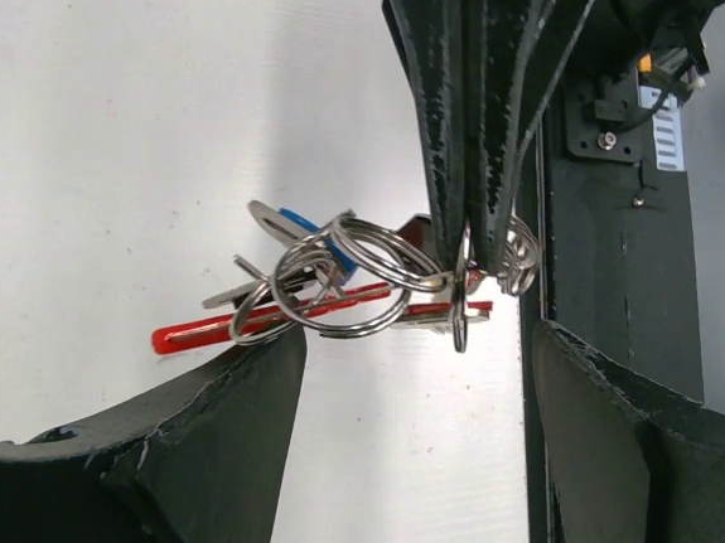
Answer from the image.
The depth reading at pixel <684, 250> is 41.9 centimetres.
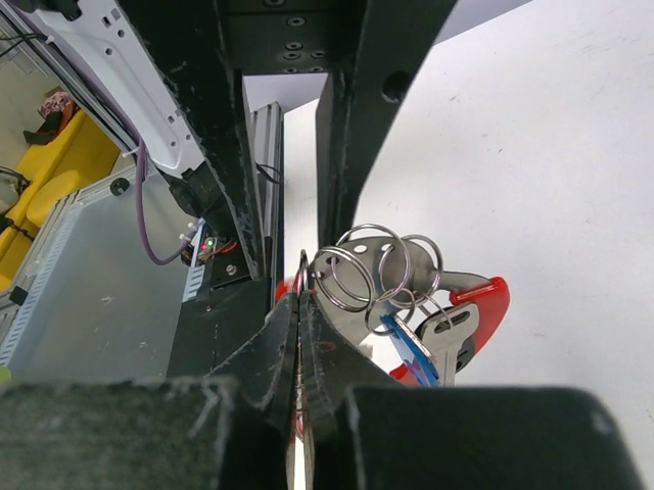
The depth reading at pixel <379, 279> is 14.2 centimetres.
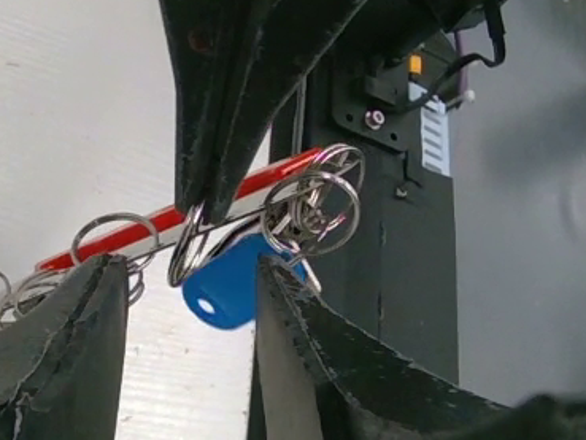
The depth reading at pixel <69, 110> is 37.8 centimetres.
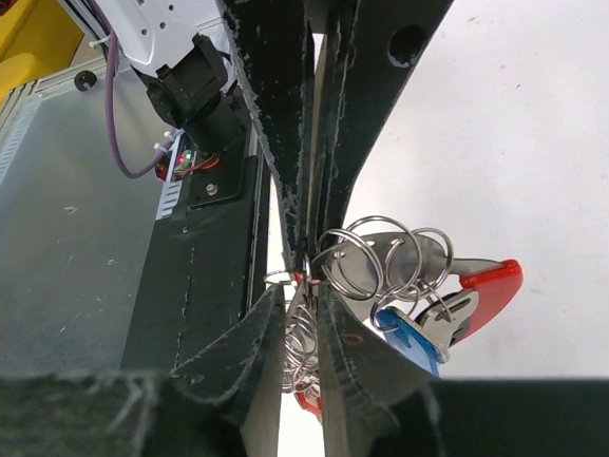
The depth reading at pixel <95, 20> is 74.2 centimetres.
